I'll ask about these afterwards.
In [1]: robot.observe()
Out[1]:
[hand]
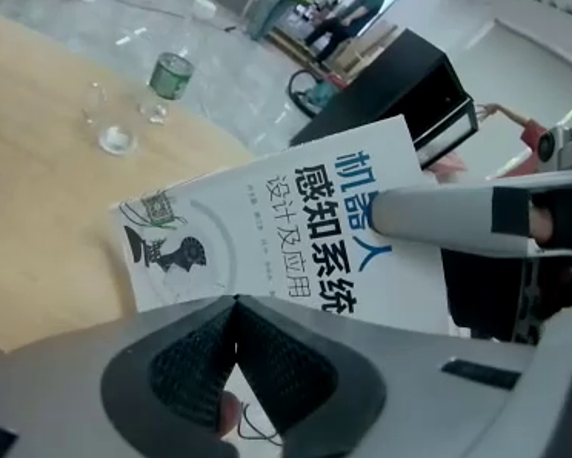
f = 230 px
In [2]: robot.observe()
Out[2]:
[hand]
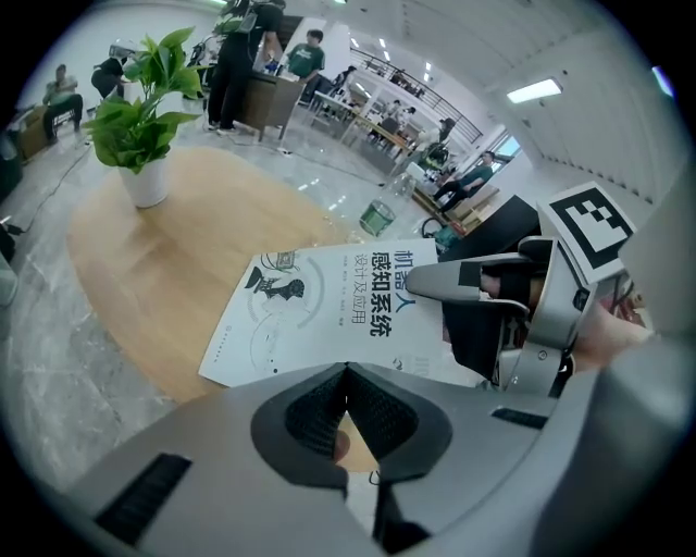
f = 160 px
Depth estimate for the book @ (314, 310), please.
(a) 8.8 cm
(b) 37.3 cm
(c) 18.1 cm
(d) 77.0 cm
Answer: (c) 18.1 cm
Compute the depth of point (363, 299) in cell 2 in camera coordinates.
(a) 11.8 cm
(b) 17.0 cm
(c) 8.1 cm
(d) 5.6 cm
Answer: (b) 17.0 cm
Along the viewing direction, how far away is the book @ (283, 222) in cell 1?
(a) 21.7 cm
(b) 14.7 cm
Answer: (b) 14.7 cm
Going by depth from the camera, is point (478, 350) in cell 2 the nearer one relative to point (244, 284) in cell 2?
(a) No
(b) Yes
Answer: (b) Yes
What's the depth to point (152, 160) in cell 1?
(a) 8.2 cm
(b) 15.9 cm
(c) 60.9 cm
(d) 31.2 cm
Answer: (d) 31.2 cm
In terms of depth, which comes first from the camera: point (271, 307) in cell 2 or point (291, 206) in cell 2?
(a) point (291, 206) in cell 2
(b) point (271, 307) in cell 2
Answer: (b) point (271, 307) in cell 2
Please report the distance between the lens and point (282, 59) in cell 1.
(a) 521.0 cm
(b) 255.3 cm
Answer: (b) 255.3 cm
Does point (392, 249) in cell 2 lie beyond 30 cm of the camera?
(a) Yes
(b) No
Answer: (b) No
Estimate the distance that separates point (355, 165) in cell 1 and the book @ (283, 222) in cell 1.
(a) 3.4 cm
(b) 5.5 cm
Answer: (b) 5.5 cm
